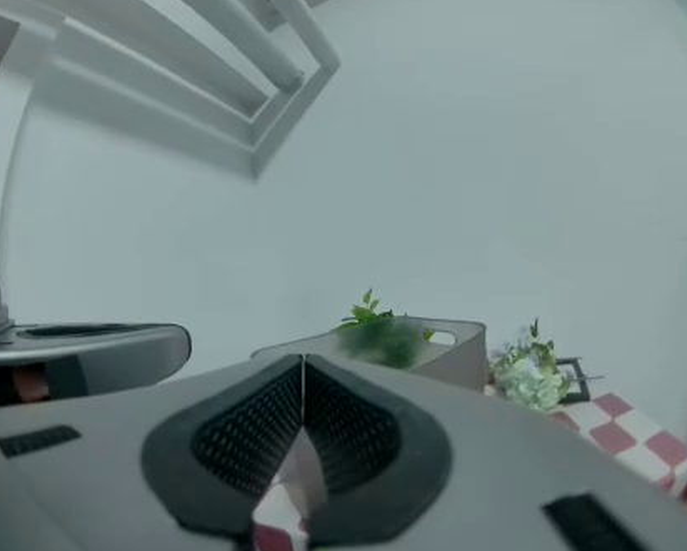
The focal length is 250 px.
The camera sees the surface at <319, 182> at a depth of 96 centimeters.
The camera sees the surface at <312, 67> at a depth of 94 centimeters.
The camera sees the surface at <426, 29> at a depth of 74 centimeters.
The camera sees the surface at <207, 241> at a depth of 84 centimeters.
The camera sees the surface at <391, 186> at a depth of 86 centimeters.
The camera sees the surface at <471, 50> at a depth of 70 centimeters.
